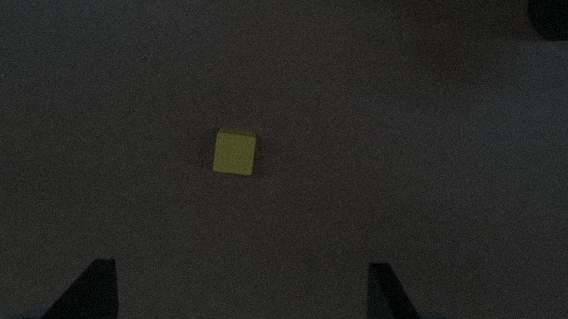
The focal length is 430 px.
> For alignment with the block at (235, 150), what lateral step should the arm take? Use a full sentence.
For the fingers to line up with the block at (235, 150), the hand should shift 3.4 cm left.
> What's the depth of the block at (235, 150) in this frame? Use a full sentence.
The distance from the camera to the block at (235, 150) is 53.8 cm.
